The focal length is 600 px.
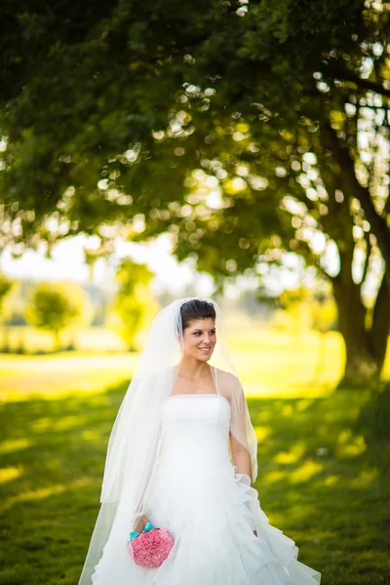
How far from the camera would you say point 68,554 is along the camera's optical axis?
6777 millimetres

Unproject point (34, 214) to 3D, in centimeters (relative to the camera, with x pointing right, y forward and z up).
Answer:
(-237, 893, 115)

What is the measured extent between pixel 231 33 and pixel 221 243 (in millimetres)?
9093

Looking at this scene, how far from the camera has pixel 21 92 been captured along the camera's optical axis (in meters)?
7.38

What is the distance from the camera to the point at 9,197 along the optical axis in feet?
24.5

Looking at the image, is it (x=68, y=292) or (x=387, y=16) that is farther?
(x=68, y=292)

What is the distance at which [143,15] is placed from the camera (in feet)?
22.4

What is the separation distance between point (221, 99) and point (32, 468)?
24.7 feet

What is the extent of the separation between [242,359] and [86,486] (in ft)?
110

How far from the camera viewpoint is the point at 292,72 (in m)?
6.64

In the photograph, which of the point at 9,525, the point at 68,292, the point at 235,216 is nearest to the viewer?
the point at 9,525

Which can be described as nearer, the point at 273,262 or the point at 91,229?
the point at 91,229

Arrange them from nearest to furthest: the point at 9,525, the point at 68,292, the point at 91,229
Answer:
the point at 9,525 < the point at 91,229 < the point at 68,292

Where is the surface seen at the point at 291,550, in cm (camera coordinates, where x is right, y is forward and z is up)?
(72, 450, -192)

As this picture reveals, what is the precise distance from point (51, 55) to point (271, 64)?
2.55 m

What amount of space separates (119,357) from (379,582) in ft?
132

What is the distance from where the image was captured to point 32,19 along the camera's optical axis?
652 cm

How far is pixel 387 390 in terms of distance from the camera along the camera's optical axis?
9500 mm

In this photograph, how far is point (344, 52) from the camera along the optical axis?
25.1 ft

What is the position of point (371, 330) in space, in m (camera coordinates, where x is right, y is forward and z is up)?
(5.08, 17.31, -1.08)

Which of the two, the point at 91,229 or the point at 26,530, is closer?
the point at 26,530

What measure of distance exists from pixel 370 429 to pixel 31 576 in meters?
5.62

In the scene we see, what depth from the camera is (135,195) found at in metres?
8.22
